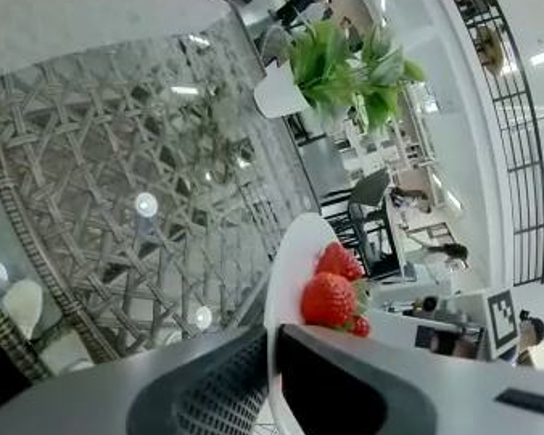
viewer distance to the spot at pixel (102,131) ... 7.8 inches
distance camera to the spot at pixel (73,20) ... 6.6 inches
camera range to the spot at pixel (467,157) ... 143.1 inches
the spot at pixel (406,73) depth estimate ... 14.6 inches
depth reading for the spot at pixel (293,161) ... 23.1 inches
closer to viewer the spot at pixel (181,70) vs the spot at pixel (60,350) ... the spot at pixel (60,350)
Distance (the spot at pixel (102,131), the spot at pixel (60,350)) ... 7.6 inches
